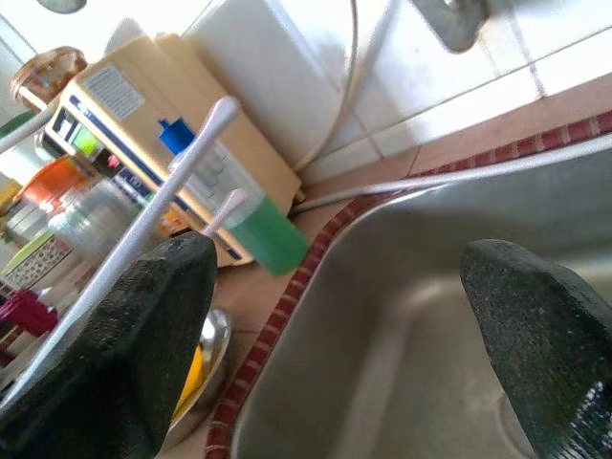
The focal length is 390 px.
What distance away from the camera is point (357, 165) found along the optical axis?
50.9 cm

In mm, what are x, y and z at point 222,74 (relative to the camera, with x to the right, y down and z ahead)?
(-113, -201, 510)

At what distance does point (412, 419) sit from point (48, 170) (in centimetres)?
47.0

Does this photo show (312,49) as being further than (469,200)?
Yes

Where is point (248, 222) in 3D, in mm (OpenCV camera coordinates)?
(-60, -2, 395)

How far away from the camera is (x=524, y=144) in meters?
0.327

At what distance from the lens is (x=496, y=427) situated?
0.329 m

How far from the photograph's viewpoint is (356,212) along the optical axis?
44.1cm

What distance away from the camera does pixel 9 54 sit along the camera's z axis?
71.0 centimetres

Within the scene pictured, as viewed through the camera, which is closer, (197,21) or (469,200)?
(469,200)

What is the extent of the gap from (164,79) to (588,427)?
0.458 metres

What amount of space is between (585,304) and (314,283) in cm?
35.1

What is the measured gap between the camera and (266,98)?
0.501m

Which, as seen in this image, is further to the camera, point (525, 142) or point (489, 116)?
point (489, 116)

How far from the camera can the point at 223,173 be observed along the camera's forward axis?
0.376 meters

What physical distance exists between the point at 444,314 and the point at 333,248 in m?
0.151

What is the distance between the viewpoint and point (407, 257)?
44.6 centimetres

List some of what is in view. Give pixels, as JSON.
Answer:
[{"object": "sticks", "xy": [154, 215]}]
